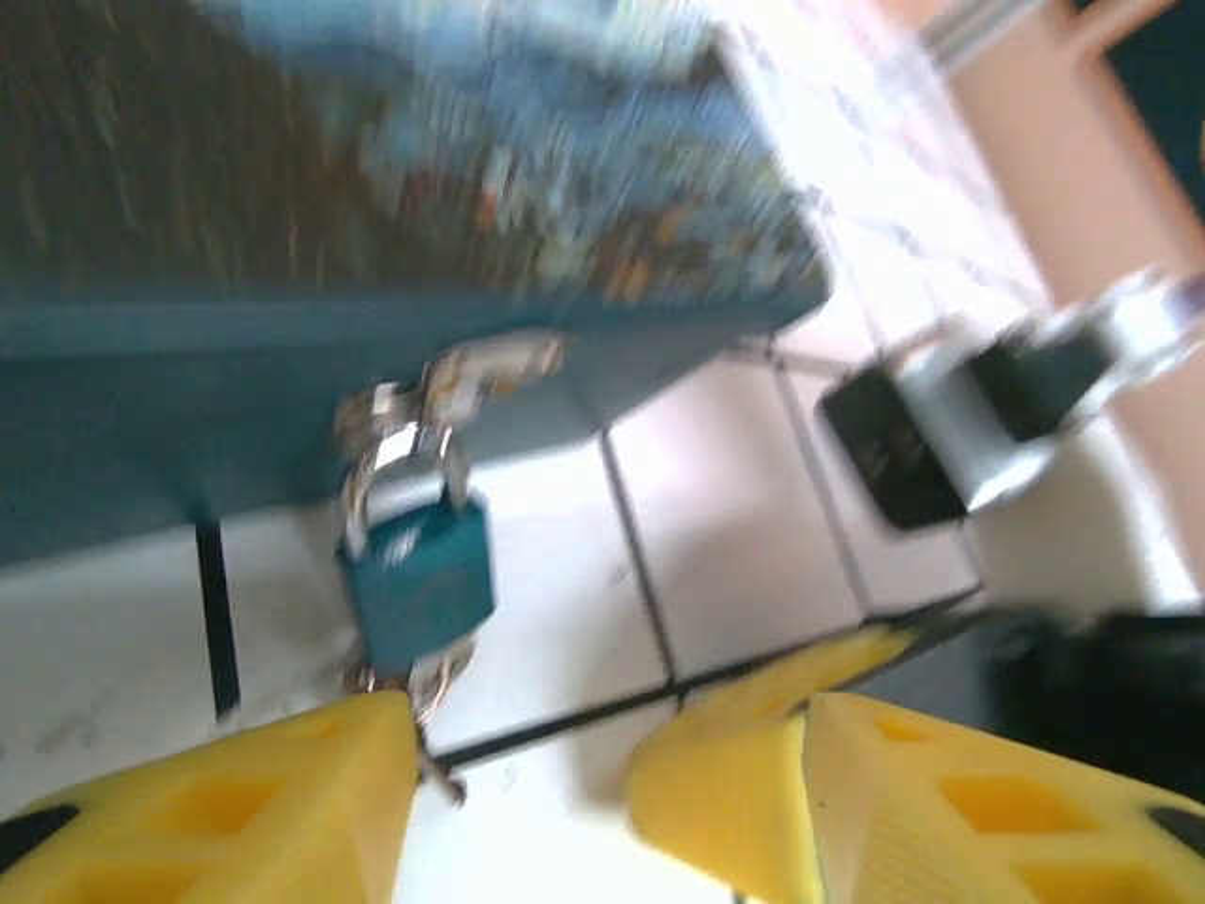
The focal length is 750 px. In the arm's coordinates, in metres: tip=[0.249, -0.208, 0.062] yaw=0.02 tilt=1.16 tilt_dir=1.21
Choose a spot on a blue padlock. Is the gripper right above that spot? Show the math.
Blue padlock: at (418, 577)
Where the gripper would land: (401, 779)
Error right in the picture ≈ -0.015 m, ignoring height (the point only appears right of the landing spot because of the viewpoint)
Error up in the picture ≈ 0.025 m
Picture right, in the arm's axes = (cos(yaw), sin(yaw)) = (cos(0.02), sin(0.02)) = (1.000, 0.020)
Picture up, in the arm's axes = (-sin(yaw), cos(yaw)) = (-0.020, 1.000)
Move = error right × picture right + error up × picture up = -0.015 × (1.000, 0.020) + 0.025 × (-0.020, 1.000) = (-0.015, 0.025) m
New position = tip + move = (0.249, -0.208) + (-0.015, 0.025) = (0.234, -0.183) m
Distance to move = √((-0.015)² + 0.025²) = 0.029 m
Lined up (within 0.02 m)? 0.029 ≥ 0.02, so no
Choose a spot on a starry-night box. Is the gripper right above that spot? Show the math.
Starry-night box: at (377, 189)
Where the gripper would land: (401, 779)
Error right in the picture ≈ -0.049 m
Error up in the picture ≈ 0.047 m
Picture right, in the arm's axes = (cos(yaw), sin(yaw)) = (cos(0.02), sin(0.02)) = (1.000, 0.020)
Picture up, in the arm's axes = (-sin(yaw), cos(yaw)) = (-0.020, 1.000)
Move = error right × picture right + error up × picture up = -0.049 × (1.000, 0.020) + 0.047 × (-0.020, 1.000) = (-0.050, 0.046) m
New position = tip + move = (0.249, -0.208) + (-0.050, 0.046) = (0.199, -0.162) m
Distance to move = √((-0.050)² + 0.046²) = 0.068 m
Lined up (within 0.02 m)? 0.068 ≥ 0.02, so no
